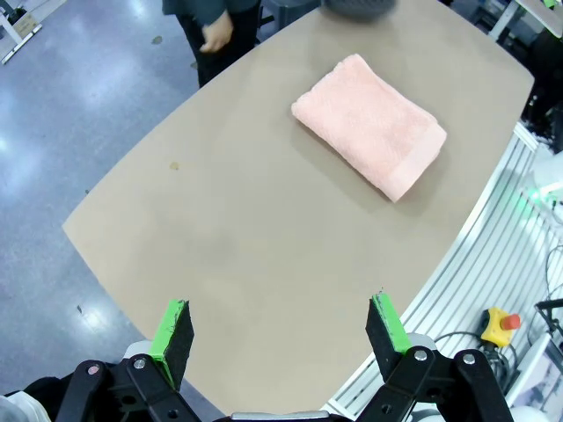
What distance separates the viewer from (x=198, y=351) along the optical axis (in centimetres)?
49.5

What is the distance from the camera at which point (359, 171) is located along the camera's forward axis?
0.566 meters

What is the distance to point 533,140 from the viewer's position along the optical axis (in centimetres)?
80.6

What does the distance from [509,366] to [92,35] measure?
2931 mm

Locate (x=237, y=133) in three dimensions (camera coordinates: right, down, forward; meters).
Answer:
(-0.085, -0.163, 0.609)

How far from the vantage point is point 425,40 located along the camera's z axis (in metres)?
0.705

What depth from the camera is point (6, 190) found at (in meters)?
1.504

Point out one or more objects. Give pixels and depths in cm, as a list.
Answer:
- towel [369,123]: 54.8 cm

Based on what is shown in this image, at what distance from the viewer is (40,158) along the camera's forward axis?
1.563 m

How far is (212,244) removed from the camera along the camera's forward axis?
54.8 cm

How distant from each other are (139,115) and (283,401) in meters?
1.670

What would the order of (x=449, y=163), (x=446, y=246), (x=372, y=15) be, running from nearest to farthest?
(x=446, y=246), (x=449, y=163), (x=372, y=15)

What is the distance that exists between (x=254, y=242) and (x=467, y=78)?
67.6 cm

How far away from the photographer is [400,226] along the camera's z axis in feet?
1.844

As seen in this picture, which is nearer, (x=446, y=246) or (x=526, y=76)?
(x=446, y=246)

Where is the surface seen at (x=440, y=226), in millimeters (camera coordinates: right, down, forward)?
(308, 20, 564)

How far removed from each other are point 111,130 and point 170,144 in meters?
1.304

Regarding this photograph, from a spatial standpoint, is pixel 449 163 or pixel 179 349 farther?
pixel 449 163
